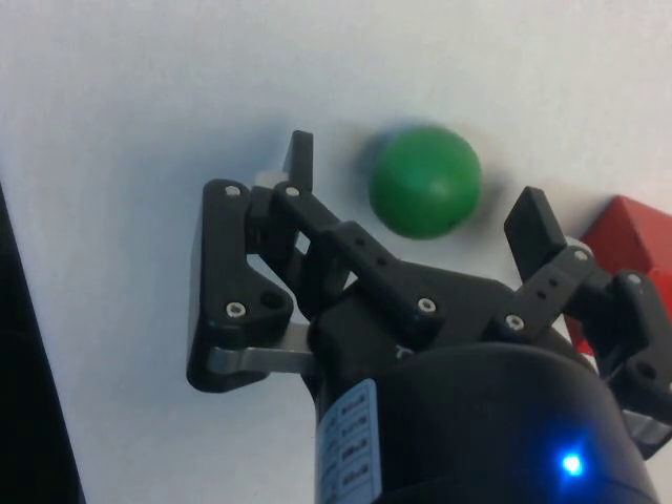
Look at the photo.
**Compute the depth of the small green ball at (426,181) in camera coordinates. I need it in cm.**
22.7

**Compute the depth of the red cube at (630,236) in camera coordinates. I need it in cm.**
25.2

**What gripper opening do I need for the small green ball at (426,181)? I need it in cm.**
4.1

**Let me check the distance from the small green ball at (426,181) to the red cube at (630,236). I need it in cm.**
8.8

